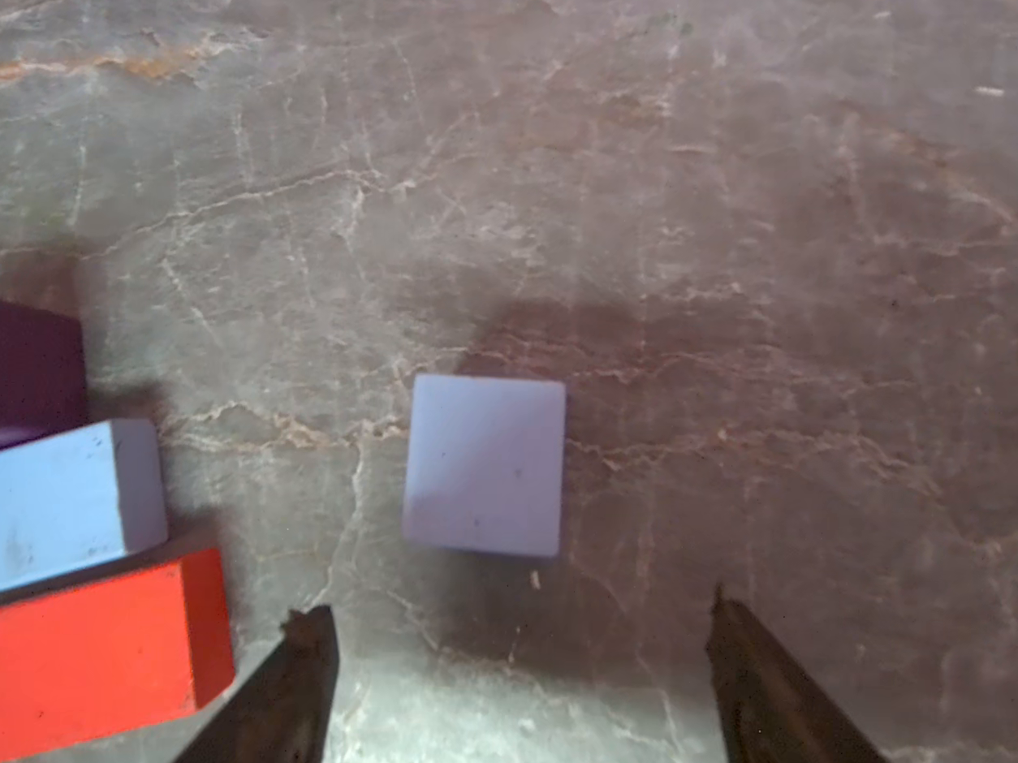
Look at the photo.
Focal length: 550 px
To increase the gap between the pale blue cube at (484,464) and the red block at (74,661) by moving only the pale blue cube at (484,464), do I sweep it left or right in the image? Right.
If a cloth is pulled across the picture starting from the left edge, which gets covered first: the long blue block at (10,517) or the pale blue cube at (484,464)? The long blue block.
